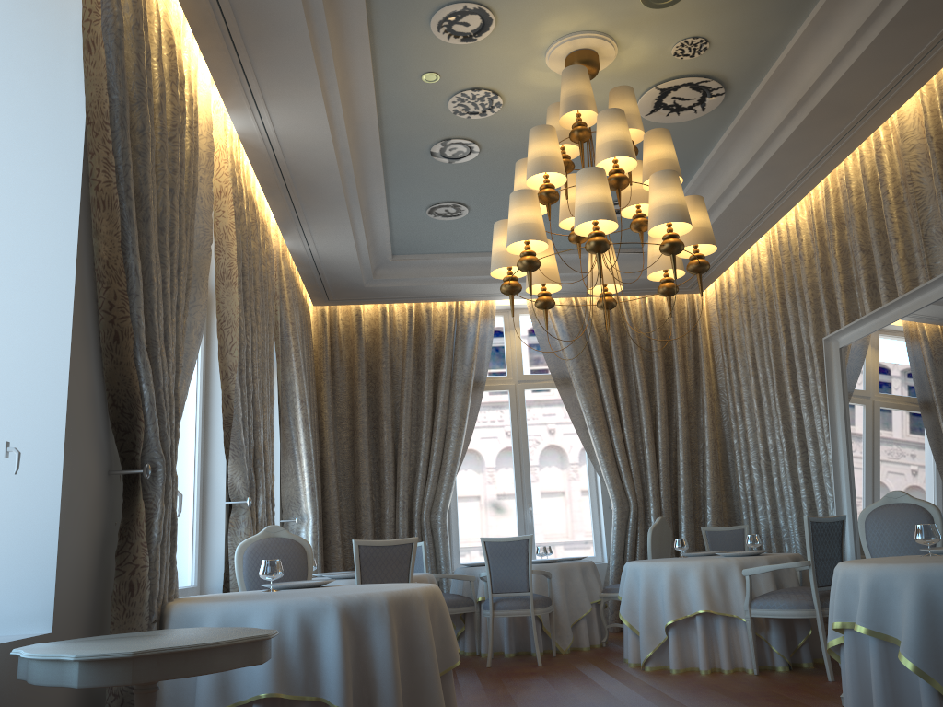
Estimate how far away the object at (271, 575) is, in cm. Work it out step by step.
Edges: (271, 558), (271, 592)
Real size ≈ 17.9 cm
Size in pixels = 592 − 558 = 34 px
Focal length ≈ 820 px
Distance from the camera = focal length × real size ÷ size in pixels = 820 × 17.9 ÷ 34 = 431.7 cm
